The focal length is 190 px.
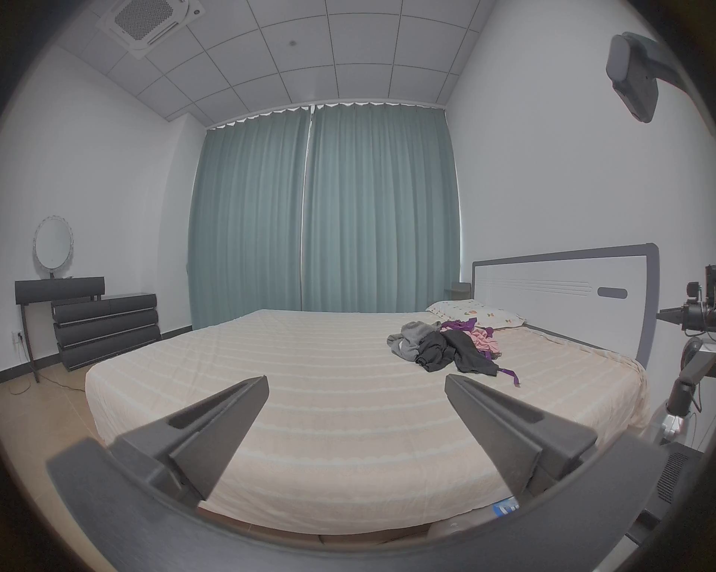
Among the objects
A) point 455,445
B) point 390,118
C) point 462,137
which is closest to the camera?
point 455,445

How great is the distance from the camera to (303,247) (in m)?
1.96

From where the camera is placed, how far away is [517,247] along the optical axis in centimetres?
106.8

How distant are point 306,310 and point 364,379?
5.065ft

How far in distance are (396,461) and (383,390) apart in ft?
0.78

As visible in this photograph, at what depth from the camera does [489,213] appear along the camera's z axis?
1364 millimetres

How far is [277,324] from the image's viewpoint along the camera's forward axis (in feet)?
3.87

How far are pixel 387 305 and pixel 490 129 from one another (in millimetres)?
1918

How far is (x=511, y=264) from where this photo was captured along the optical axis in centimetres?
112.2

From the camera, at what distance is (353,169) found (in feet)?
6.25

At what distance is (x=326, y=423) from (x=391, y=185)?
6.930 feet

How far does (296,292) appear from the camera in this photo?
1.99m

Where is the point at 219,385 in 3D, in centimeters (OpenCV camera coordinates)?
(-39.8, 28.8, 44.5)

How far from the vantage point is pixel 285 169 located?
1.92 m

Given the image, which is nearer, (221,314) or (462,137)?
(462,137)

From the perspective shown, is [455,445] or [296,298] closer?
[455,445]

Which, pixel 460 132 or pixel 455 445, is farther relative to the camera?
pixel 460 132

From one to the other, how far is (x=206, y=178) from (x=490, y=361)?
331.8 centimetres

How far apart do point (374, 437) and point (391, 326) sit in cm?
89.0

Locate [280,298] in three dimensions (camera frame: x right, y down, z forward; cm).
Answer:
(-82.9, 13.9, 200.0)

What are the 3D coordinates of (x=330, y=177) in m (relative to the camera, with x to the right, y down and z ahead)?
(-0.287, -1.181, 1.915)

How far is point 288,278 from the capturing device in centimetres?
198.3

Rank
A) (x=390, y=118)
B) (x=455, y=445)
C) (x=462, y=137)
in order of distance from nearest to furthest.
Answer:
1. (x=455, y=445)
2. (x=462, y=137)
3. (x=390, y=118)
